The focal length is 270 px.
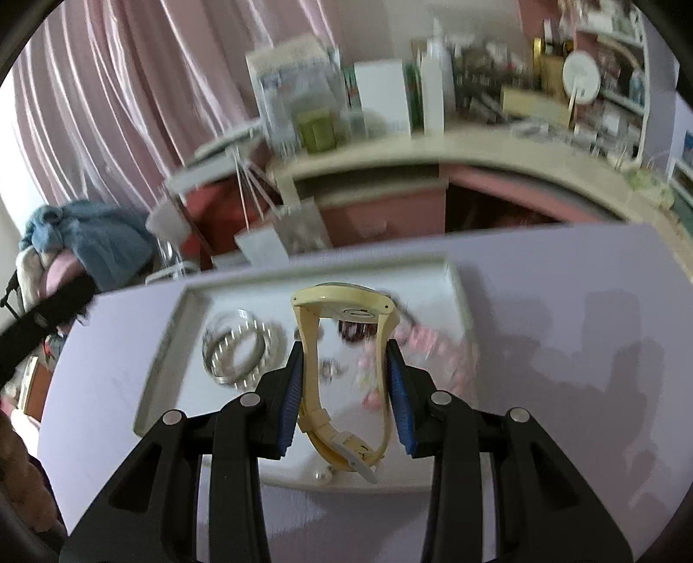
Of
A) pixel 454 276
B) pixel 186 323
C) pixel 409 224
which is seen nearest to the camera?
pixel 454 276

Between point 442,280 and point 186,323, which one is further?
point 186,323

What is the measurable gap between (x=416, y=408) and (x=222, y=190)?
2.440 ft

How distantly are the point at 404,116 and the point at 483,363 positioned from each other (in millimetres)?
551

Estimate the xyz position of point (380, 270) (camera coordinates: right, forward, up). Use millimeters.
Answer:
(32, 251, 11)

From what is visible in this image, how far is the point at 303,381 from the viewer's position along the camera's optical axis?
0.356ft

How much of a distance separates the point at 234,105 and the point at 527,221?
100.0 cm

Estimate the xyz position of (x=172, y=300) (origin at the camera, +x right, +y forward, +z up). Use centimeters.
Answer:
(-24.5, 31.9, -2.5)

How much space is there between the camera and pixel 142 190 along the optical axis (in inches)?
32.06

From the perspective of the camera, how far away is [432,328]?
0.21 meters

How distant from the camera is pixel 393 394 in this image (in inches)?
3.74

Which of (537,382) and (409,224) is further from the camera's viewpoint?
(409,224)

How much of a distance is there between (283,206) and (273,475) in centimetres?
54.0

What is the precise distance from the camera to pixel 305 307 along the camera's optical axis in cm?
11.8

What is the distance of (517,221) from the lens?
720mm

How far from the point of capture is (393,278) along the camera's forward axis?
25.1cm

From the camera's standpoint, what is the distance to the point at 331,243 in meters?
0.68

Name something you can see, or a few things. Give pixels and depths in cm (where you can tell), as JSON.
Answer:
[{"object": "looped yellow watch", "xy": [342, 303], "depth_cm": 11.1}, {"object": "lilac table", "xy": [563, 389], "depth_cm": 14.6}, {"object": "white tray", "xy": [160, 355], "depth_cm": 22.7}, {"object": "blue blanket", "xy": [86, 233]}, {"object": "pearl", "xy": [322, 476], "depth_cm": 14.8}, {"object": "dark red bead bracelet", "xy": [353, 331]}]
